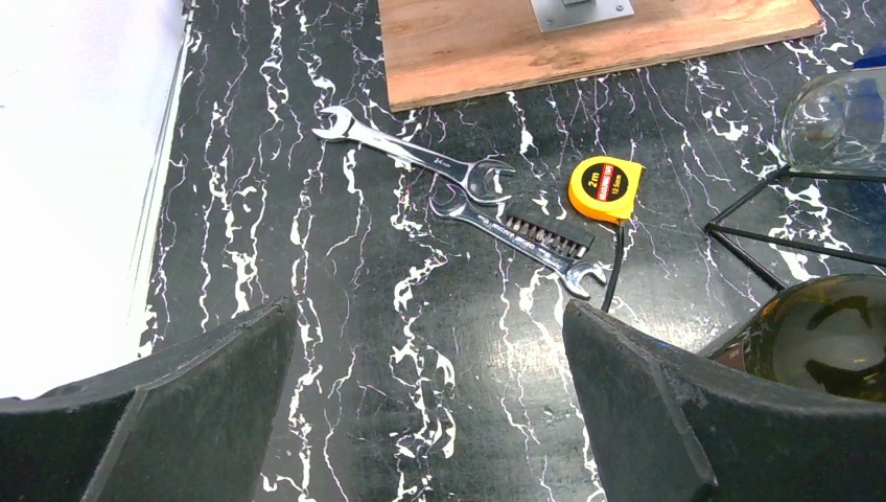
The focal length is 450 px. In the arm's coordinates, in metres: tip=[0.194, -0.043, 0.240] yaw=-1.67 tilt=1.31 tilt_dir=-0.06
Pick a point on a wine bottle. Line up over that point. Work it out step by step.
Wine bottle: pixel (825, 335)
Spot straight below the gripper: (466, 398)
Error right in the image ≈ 0.144 m
Error up in the image ≈ -0.004 m
Image right, in the arm's axes = (cos(yaw), sin(yaw)) = (cos(-1.67), sin(-1.67)) = (-0.099, -0.995)
Image up, in the arm's axes = (-sin(yaw), cos(yaw)) = (0.995, -0.099)
Move = error right · image right + error up · image up = 0.144 · (-0.099, -0.995) + (-0.004) · (0.995, -0.099) = (-0.018, -0.143) m
Target = tip + move = (0.194, -0.043) + (-0.018, -0.143) = (0.176, -0.186) m
Length of the move = √((-0.018)² + (-0.143)²) = 0.144 m
Lined up already (within 0.02 m)? 0.144 ≥ 0.02, so no
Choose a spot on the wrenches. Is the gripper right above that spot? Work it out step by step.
Wrenches: pixel (418, 155)
Spot straight below the gripper: (466, 398)
Error right in the image ≈ -0.042 m
Error up in the image ≈ 0.232 m
Image right, in the arm's axes = (cos(yaw), sin(yaw)) = (cos(-1.67), sin(-1.67)) = (-0.099, -0.995)
Image up, in the arm's axes = (-sin(yaw), cos(yaw)) = (0.995, -0.099)
Move = error right · image right + error up · image up = -0.042 · (-0.099, -0.995) + 0.232 · (0.995, -0.099) = (0.235, 0.019) m
Target = tip + move = (0.194, -0.043) + (0.235, 0.019) = (0.429, -0.024) m
Length of the move = √(0.235² + 0.019²) = 0.236 m
Lined up (within 0.02 m)? 0.236 ≥ 0.02, so no
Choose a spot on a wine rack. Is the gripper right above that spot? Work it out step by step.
Wine rack: pixel (796, 245)
Spot straight below the gripper: (466, 398)
Error right in the image ≈ 0.276 m
Error up in the image ≈ 0.116 m
Image right, in the arm's axes = (cos(yaw), sin(yaw)) = (cos(-1.67), sin(-1.67)) = (-0.099, -0.995)
Image up, in the arm's axes = (-sin(yaw), cos(yaw)) = (0.995, -0.099)
Move = error right · image right + error up · image up = 0.276 · (-0.099, -0.995) + 0.116 · (0.995, -0.099) = (0.088, -0.286) m
Target = tip + move = (0.194, -0.043) + (0.088, -0.286) = (0.282, -0.329) m
Length of the move = √(0.088² + (-0.286)²) = 0.299 m
Lined up (within 0.02 m)? 0.299 ≥ 0.02, so no
